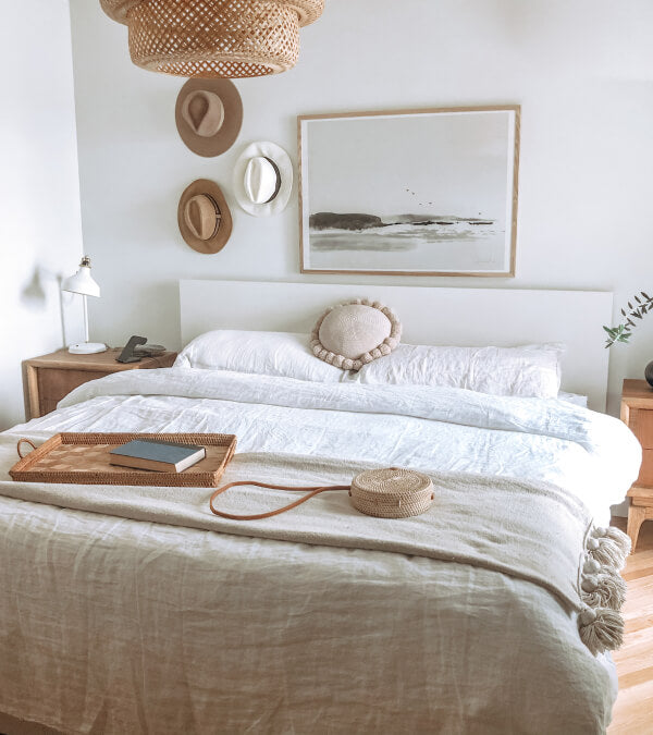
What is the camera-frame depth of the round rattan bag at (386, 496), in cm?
175.6
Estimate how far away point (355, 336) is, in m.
3.240
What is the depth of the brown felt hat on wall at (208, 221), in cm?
372.1
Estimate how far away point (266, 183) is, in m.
3.596
